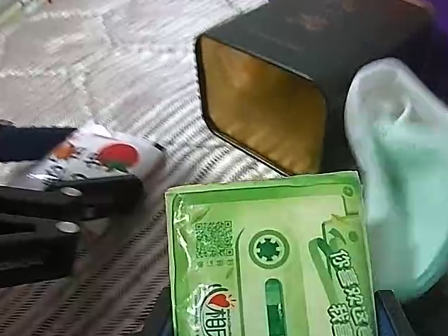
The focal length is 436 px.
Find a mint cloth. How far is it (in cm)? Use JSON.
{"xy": [418, 195], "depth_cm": 12.0}
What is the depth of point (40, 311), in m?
0.168
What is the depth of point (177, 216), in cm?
11.0
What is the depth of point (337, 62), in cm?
18.0
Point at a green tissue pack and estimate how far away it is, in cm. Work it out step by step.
Position in the image: (277, 323)
Edge pixels: (174, 330), (373, 311)
Size in pixels = sqrt((373 - 174)^2 + (330 - 311)^2) = 200 px
True size: about 4.9 cm
Distance = focal length * true size / size in pixels = 436 * 4.9 / 200 = 10.7 cm
